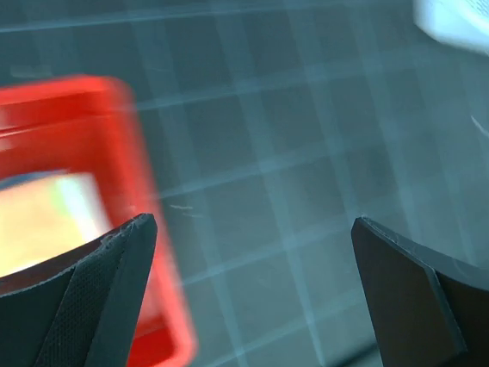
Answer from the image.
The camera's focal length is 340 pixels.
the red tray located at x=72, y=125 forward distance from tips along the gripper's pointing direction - 8.0 inches
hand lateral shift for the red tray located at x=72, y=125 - left 8.1 inches
